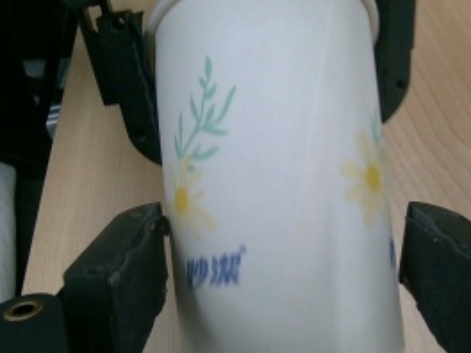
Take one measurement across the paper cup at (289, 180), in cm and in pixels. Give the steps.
Actual size ≈ 4.9 cm
Edges: (167, 191), (382, 173)
Size in pixels = sqrt((382 - 167)^2 + (191 - 173)^2) = 216 px
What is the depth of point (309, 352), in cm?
8.0
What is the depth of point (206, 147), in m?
0.072
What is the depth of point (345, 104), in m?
0.073
